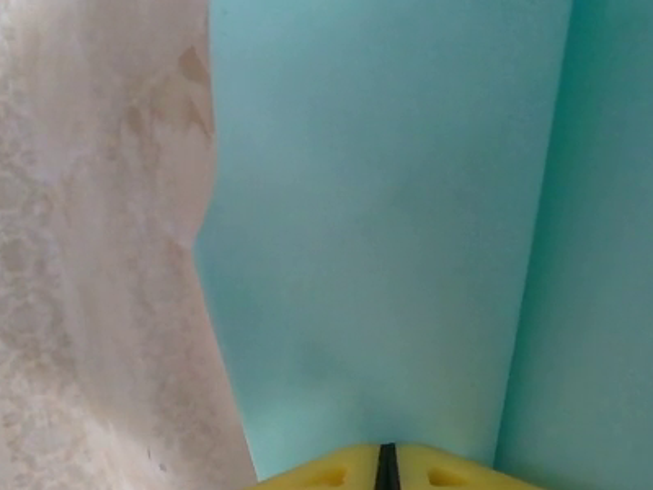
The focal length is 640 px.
Depth check: which is nearer the camera, point (647, 175) or point (164, 445)?
(1) point (647, 175) (2) point (164, 445)
=> 1
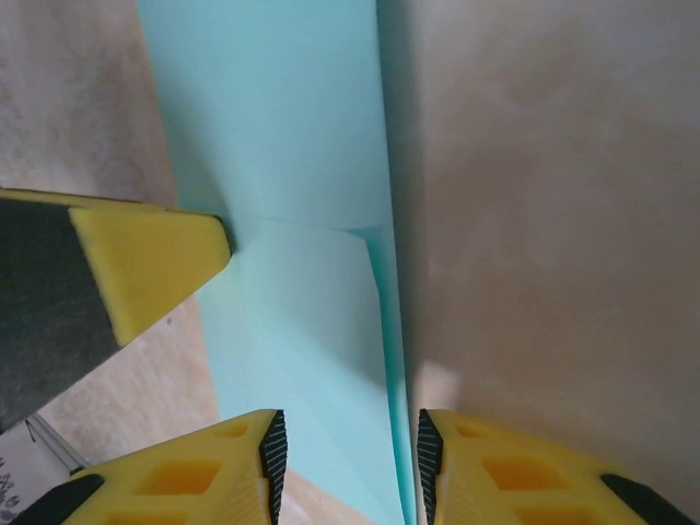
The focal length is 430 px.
Depth check: which is nearer the camera, point (138, 45) or point (186, 427)?
(1) point (138, 45) (2) point (186, 427)
=> 1
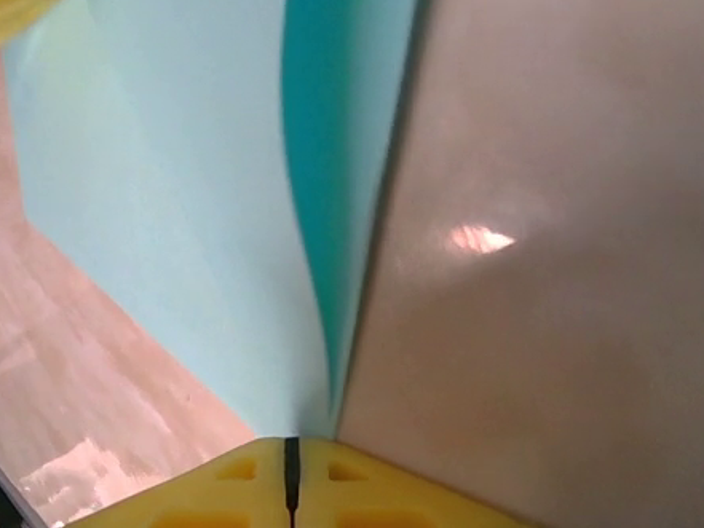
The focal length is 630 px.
Depth check: which is nearer the camera, point (350, 335) or point (208, 356)?
(1) point (208, 356) (2) point (350, 335)
=> 2
